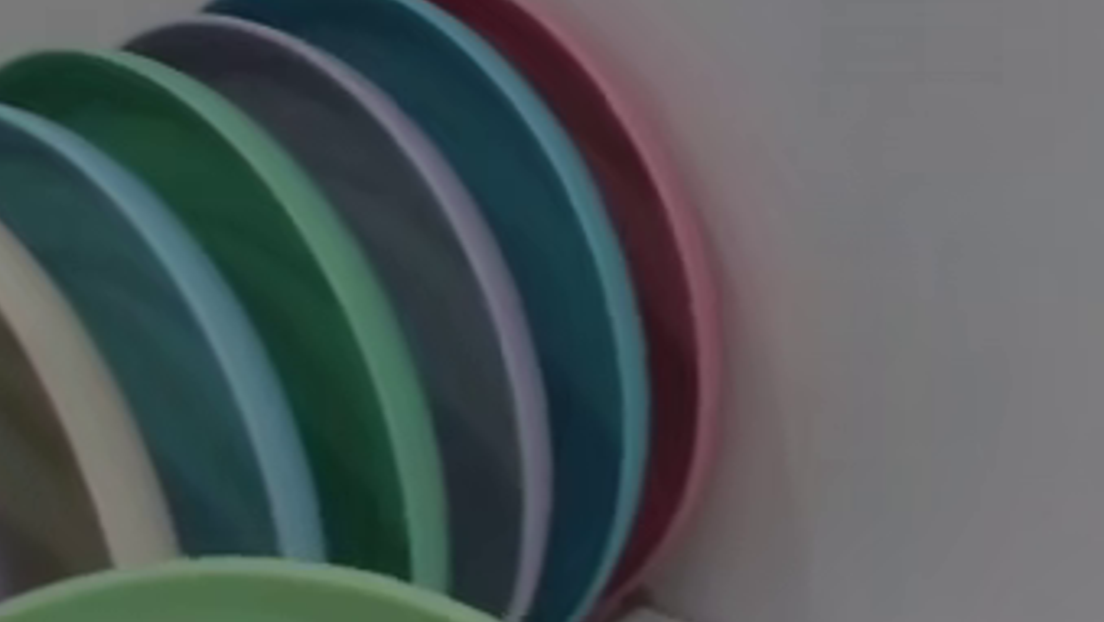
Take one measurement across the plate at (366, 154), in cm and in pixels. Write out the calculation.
Real size ≈ 14.1 cm
Edge pixels: (238, 20), (542, 532)
Apparent size = √((542 − 238)² + (532 − 20)²) = 595 px
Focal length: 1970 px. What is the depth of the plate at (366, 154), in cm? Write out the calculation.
Depth = focal length × real size / apparent size = 1970 × 14.1 / 595 = 46.7 cm
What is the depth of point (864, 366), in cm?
48.3
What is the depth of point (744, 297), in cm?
49.7
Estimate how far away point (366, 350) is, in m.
0.411
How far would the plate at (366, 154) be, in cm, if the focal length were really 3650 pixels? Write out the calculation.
Depth = focal length × real size / apparent size = 3650 × 14.1 / 595 = 86.5 cm
